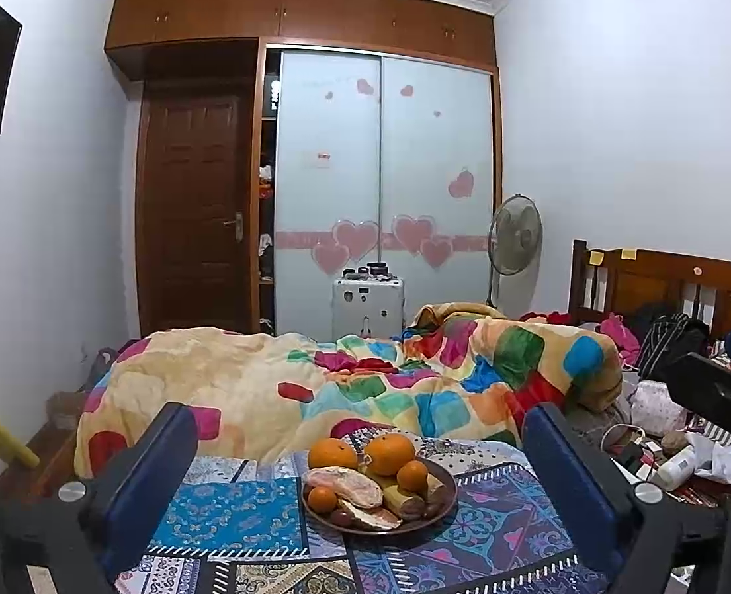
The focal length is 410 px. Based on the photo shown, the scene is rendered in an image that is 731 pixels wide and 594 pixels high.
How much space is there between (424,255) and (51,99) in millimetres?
2267

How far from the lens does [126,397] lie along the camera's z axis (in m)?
0.76

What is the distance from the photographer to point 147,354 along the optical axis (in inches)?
35.01

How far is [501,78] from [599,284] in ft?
5.16

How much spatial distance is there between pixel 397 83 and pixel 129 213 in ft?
6.77

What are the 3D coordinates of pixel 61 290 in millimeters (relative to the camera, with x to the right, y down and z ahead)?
(-1522, -29, 1621)

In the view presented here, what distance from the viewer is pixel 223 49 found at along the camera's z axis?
2.09 meters

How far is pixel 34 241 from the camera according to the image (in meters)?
1.34

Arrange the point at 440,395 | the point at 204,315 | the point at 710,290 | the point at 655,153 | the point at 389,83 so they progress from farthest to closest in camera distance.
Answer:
the point at 204,315, the point at 389,83, the point at 655,153, the point at 710,290, the point at 440,395

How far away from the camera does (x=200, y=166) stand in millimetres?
2620

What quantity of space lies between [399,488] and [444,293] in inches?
83.61

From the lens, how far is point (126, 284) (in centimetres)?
262.1

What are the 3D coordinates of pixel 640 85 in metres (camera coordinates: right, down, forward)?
(1.175, -0.892, 1.261)

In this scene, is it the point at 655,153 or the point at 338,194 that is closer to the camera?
the point at 655,153

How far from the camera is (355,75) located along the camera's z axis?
221.1 centimetres

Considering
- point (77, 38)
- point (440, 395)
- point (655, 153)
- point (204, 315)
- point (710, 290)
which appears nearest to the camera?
point (440, 395)

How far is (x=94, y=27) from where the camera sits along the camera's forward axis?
1.57 metres

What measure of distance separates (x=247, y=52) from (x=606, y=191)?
7.264 ft

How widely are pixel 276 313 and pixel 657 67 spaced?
2.33m

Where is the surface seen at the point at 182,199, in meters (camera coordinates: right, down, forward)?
(-1.296, -0.691, 2.631)

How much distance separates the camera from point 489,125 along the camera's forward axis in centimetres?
242.2

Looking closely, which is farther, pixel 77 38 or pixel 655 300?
pixel 77 38

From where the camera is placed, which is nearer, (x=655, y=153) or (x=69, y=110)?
(x=655, y=153)
